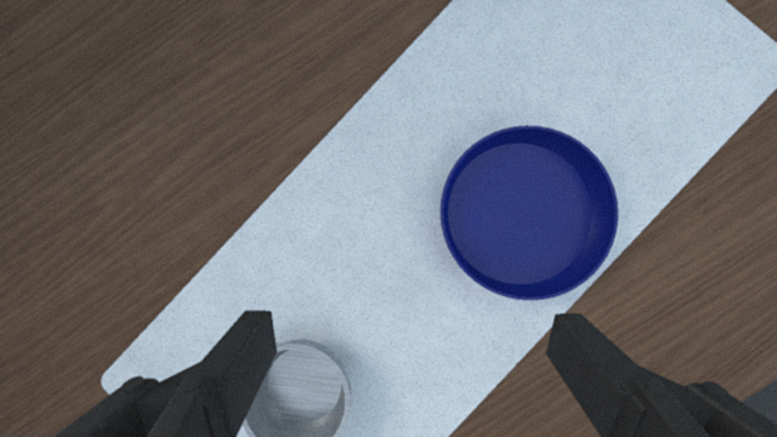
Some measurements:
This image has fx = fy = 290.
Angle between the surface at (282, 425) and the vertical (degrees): 29
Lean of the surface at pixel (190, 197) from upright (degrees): 90
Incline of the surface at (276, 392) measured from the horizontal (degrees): 1
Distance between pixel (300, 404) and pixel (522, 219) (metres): 0.223
